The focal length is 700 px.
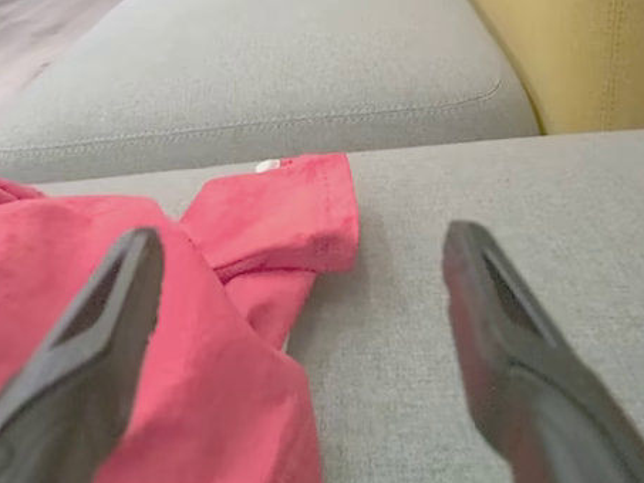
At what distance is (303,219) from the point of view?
0.993 ft

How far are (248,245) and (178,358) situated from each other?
8.3 cm

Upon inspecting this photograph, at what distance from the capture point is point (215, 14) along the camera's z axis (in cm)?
83.5

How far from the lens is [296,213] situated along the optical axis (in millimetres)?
311

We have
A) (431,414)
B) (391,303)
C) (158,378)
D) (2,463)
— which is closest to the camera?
(2,463)

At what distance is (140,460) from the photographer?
7.99 inches

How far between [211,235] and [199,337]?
0.286 ft

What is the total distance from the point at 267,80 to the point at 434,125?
166 mm

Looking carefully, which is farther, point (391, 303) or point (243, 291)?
point (391, 303)

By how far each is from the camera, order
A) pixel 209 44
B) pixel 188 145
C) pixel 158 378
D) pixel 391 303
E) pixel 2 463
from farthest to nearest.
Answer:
pixel 209 44 → pixel 188 145 → pixel 391 303 → pixel 158 378 → pixel 2 463

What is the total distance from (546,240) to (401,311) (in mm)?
85

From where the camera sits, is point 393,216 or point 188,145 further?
point 188,145

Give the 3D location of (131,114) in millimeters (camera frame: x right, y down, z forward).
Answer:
(-183, -122, 659)

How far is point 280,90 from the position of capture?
653 mm

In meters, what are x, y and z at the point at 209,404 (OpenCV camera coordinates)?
(-0.034, 0.049, 0.215)

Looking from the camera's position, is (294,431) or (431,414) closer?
(294,431)

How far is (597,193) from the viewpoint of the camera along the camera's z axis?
14.44 inches

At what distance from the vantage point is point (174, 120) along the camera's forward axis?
647mm

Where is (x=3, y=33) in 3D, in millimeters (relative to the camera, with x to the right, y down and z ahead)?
(-1236, -807, 2612)

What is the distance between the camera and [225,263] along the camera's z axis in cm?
28.2

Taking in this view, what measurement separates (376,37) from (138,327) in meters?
0.663

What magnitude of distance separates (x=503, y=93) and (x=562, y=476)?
2.035 ft

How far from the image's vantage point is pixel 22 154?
25.83 inches
